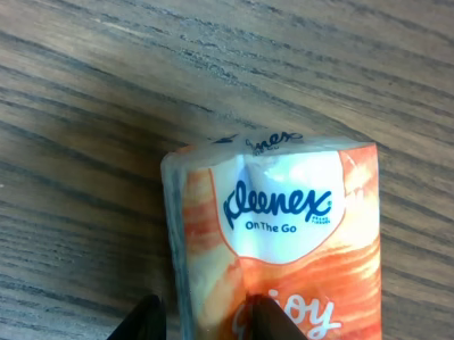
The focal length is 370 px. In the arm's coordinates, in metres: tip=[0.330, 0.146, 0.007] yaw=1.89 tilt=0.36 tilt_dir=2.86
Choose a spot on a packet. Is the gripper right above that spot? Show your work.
Packet: at (273, 212)
Where the gripper would land: (212, 315)
Offset right in the picture ≈ 0.013 m
Offset up in the picture ≈ 0.028 m
Picture right, in the arm's axes = (cos(yaw), sin(yaw)) = (cos(1.89), sin(1.89)) = (-0.314, 0.949)
Picture up, in the arm's axes = (-sin(yaw), cos(yaw)) = (-0.949, -0.314)
Move = offset right * picture right + offset up * picture up = 0.013 * (-0.314, 0.949) + 0.028 * (-0.949, -0.314) = (-0.031, 0.004) m
Goal = tip + move = (0.330, 0.146) + (-0.031, 0.004) = (0.299, 0.150) m
Length of the move = sqrt((-0.031)^2 + 0.004^2) = 0.031 m
Lined up (within 0.02 m)? 0.031 >= 0.02, so no
